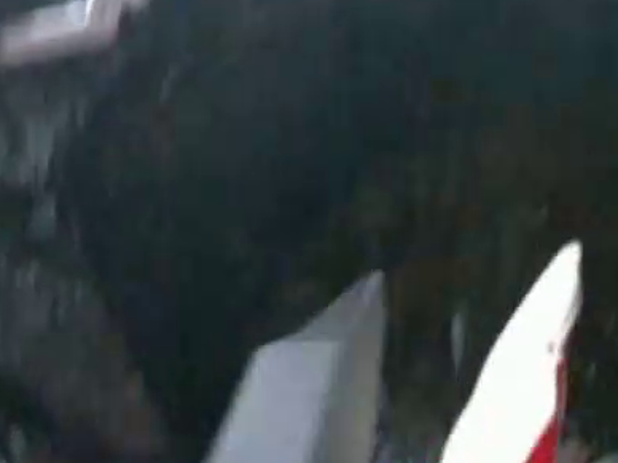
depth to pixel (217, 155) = 29.4cm.
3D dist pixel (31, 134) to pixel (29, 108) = 0.6cm.
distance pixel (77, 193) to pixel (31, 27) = 4.5cm.
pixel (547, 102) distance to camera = 27.6cm.
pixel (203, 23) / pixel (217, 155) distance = 3.7cm.
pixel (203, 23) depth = 27.6cm.
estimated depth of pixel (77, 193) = 28.0cm.
